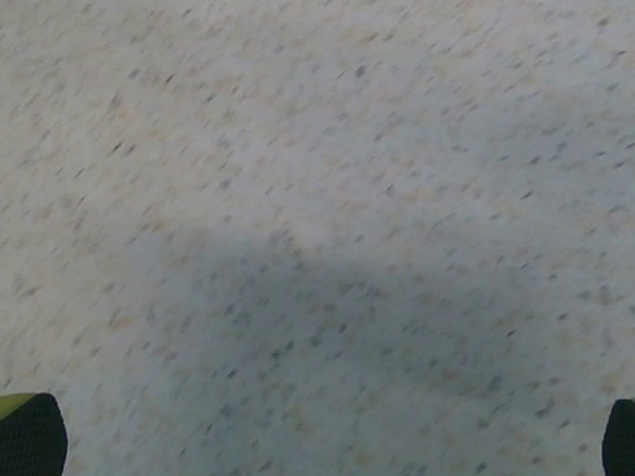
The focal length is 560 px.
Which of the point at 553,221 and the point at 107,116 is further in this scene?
the point at 107,116

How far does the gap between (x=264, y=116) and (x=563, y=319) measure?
0.131m

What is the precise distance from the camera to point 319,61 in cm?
22.9

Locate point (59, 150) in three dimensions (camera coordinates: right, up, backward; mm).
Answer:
(-107, 36, -231)

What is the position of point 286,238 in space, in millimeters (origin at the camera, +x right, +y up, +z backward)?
(-11, 0, -193)

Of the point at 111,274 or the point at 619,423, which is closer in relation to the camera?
the point at 619,423

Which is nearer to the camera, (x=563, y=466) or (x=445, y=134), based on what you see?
(x=563, y=466)

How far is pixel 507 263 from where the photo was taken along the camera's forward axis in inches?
6.90

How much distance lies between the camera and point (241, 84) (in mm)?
231

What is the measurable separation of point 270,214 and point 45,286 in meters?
0.084

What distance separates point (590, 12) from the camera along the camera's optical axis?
0.216m

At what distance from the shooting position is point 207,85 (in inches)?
9.22

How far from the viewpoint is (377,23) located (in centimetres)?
23.3

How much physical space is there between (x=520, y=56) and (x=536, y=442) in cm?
14.0

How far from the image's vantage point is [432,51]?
0.723 feet

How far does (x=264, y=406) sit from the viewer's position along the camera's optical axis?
168mm

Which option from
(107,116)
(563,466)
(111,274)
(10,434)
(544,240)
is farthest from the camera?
(107,116)

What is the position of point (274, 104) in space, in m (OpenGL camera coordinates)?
(-0.017, 0.053, -0.223)

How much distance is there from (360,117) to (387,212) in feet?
0.143

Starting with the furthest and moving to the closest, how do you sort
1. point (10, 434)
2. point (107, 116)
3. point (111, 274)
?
point (107, 116)
point (111, 274)
point (10, 434)

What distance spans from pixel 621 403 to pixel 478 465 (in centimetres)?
7.1

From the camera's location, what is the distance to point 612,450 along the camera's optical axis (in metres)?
0.090

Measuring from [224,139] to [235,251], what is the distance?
2.00 inches
